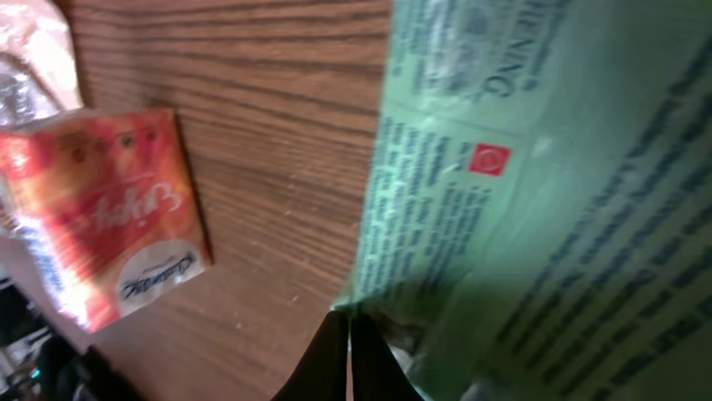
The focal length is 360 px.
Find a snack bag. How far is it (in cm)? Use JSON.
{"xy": [100, 199], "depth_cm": 12.3}
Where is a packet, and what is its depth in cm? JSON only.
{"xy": [532, 277], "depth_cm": 7.3}
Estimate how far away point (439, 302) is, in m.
0.09
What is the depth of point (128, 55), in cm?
14.4
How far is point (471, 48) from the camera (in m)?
0.07
